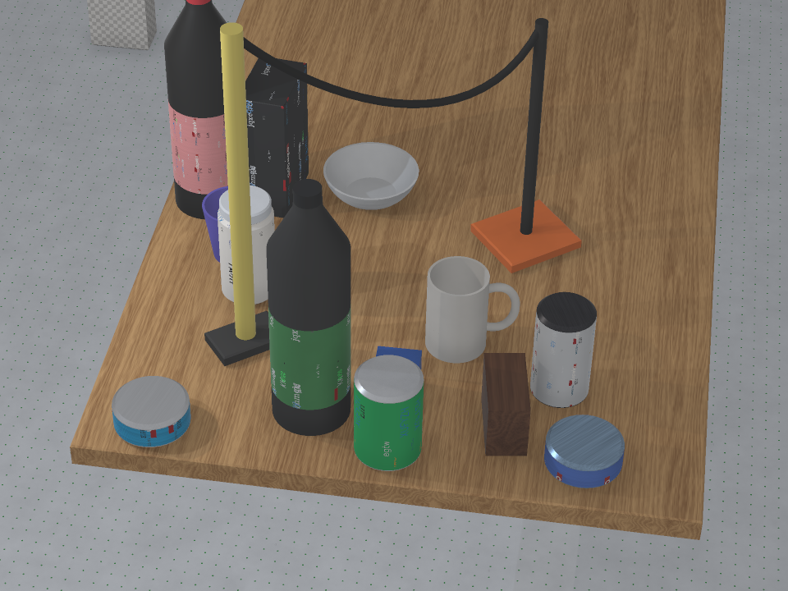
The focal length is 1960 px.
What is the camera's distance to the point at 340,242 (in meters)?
2.022

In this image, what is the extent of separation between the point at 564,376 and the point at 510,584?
89.0 cm

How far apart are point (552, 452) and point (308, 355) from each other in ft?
0.922

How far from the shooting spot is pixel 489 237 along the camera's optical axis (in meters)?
2.403

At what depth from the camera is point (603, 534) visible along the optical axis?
3.059 metres

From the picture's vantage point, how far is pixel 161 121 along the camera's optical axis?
387.3cm

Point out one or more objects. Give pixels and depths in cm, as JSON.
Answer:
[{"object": "bottle", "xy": [309, 316], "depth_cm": 204.5}, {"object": "can", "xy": [151, 411], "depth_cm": 213.5}]

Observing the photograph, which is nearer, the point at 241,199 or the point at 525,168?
the point at 241,199

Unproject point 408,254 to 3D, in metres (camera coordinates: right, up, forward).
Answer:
(0.018, 0.050, 2.399)

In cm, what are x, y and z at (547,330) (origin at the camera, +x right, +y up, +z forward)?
(16.6, -3.8, 212.9)

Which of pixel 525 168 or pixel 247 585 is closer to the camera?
pixel 525 168

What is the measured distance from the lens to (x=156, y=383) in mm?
2168

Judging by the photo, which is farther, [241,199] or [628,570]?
[628,570]

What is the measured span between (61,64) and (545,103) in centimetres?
164.6

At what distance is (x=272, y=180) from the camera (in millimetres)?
2414

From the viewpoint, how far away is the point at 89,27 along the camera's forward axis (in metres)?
4.122

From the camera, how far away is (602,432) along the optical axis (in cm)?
212.0

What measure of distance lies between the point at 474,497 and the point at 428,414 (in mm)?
132
